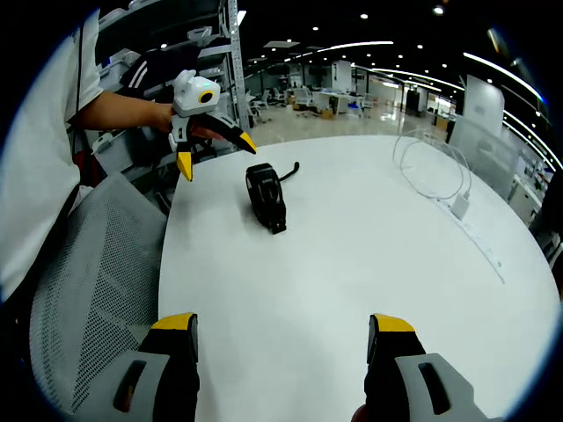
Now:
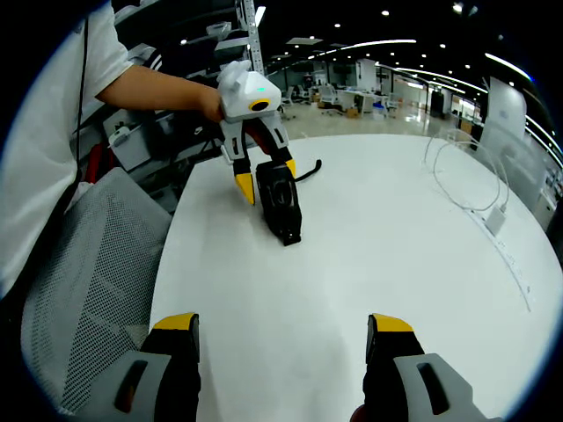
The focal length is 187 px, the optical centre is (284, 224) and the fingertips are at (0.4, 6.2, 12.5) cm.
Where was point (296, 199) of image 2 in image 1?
[281, 194]
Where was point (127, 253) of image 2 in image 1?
[128, 253]
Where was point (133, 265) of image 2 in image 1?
[134, 265]
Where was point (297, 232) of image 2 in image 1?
[283, 223]
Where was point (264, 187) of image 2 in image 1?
[255, 186]
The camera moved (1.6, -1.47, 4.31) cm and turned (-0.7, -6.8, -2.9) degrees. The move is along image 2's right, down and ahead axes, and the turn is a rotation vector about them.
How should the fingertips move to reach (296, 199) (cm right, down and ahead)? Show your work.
Match in image 1: (281, 194)
Lens distortion: too large to triangulate
Depth ≈ 23.4 cm
Right of the camera = (x - centre x) · depth / focal length = (296 - 284) · 23.4 / 187 = 1.5 cm
Down from the camera = (y - centre y) · depth / focal length = (199 - 224) · 23.4 / 187 = -3.1 cm
Offset = (right, down, depth) - fingertips = (1.5, -3.1, 23.4) - (0.4, 6.2, 12.5) = (1.1, -9.3, 10.9) cm
Between the fingers? no
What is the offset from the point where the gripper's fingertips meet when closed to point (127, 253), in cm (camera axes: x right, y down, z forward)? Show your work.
Match in image 1: (128, 253)
Lens distortion: too large to triangulate
Depth ≈ 20.6 cm
Right of the camera ≈ -23.9 cm
Down from the camera ≈ 4.5 cm
Offset = (right, down, depth) - fingertips = (-23.9, 4.5, 20.6) - (0.4, 6.2, 12.5) = (-24.3, -1.7, 8.1) cm
Between the fingers? no
